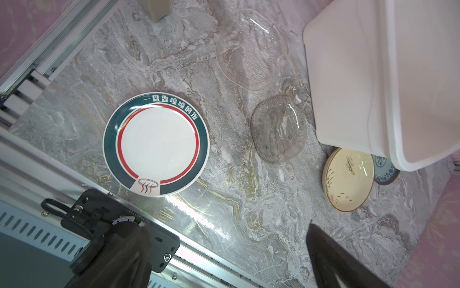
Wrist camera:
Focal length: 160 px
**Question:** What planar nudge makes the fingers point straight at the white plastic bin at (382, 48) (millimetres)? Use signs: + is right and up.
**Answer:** (+228, +95)

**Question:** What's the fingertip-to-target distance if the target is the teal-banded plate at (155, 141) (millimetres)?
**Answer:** 261

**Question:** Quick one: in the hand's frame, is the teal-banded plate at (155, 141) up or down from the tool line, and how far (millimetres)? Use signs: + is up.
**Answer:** -51

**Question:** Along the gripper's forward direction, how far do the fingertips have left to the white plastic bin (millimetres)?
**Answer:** 202

